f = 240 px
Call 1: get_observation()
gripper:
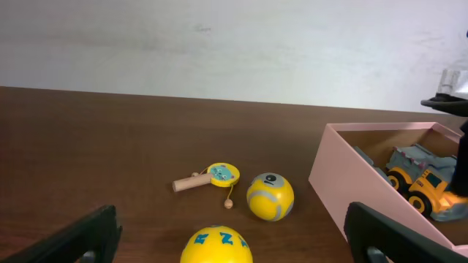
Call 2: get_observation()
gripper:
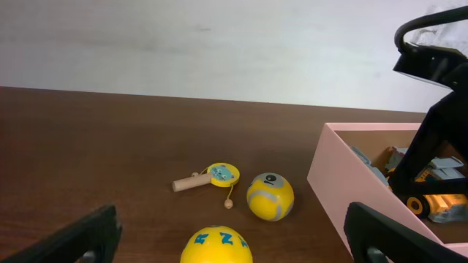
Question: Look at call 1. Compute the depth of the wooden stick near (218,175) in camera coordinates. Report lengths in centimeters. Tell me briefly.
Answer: 35.1 cm or so.

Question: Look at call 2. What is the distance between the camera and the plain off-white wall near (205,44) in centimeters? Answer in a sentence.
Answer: That's 54.7 cm.

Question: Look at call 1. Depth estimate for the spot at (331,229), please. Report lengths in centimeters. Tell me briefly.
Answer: About 29.9 cm from the camera.

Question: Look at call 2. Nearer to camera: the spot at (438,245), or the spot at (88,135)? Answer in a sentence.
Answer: That's the spot at (438,245).

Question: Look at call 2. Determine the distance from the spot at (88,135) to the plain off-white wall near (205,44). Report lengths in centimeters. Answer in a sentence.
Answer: The distance is about 31.3 cm.

